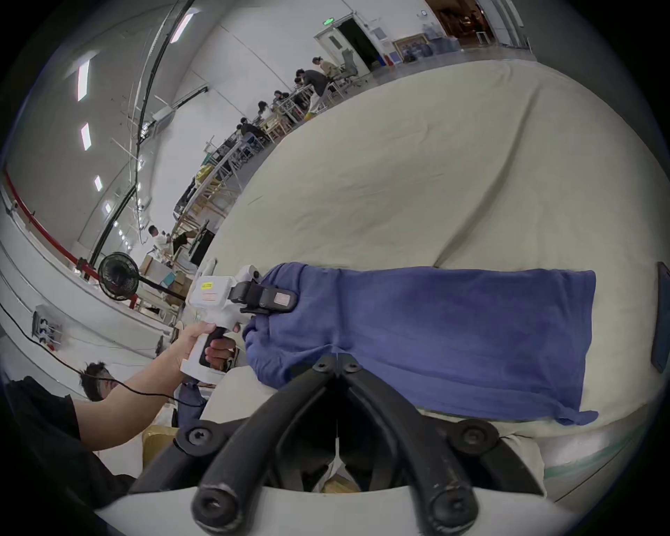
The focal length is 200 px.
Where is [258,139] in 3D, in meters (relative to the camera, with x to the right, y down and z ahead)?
(-2.285, -3.872, 4.857)

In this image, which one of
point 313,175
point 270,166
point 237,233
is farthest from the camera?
point 270,166

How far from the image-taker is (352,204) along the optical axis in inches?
15.95

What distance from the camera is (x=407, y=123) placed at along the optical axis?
455 mm

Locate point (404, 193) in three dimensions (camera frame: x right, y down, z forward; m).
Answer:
(0.127, -0.137, 0.334)

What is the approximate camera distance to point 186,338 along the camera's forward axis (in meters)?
0.268

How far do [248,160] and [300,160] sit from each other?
6.751m

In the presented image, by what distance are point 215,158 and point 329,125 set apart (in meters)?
8.238

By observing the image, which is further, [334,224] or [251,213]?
[251,213]

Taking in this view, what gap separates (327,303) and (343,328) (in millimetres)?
44

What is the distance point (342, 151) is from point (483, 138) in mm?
431

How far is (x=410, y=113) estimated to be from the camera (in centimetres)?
47.4

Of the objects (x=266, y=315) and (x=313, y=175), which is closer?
(x=266, y=315)

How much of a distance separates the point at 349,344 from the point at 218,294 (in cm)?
22.5

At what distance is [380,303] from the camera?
25.3 cm

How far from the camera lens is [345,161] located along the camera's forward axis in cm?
52.5

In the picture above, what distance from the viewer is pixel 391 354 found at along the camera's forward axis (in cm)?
21.9

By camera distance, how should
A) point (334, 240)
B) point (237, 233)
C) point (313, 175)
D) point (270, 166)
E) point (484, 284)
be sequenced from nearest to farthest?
point (484, 284), point (334, 240), point (313, 175), point (237, 233), point (270, 166)

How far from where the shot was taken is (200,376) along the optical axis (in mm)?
241

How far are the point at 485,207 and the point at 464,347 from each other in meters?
0.197

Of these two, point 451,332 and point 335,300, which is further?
point 335,300

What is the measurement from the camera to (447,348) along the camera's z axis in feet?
0.609

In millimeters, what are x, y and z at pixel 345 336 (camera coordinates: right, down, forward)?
(15, 93, 257)
